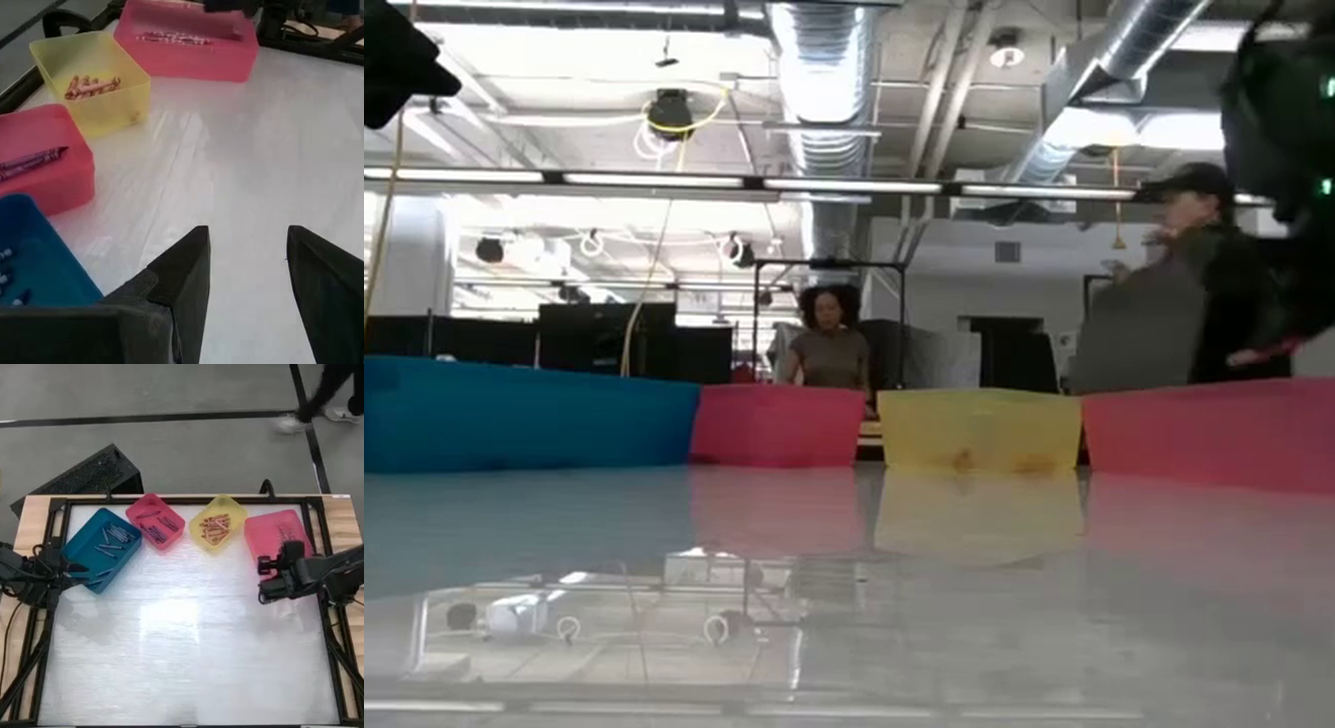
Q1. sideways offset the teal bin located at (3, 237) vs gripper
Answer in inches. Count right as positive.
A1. -8.9

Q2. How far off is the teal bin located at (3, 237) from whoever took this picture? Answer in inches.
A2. 12.8

